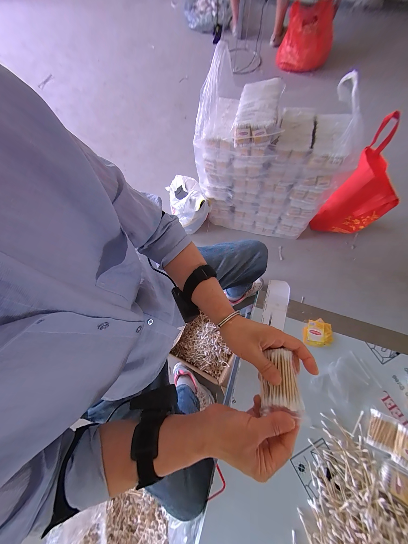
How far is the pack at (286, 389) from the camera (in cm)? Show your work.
Endpoints: (280, 348), (282, 411)
Physical span: about 9.2 cm
Apparent span = sqrt((282 - 280)^2 + (411 - 348)^2) = 63 px
Focal length: about 180 px
Distance from the camera = focal length * physical span / apparent span = 180 * 9.2 / 63 = 26.3 cm
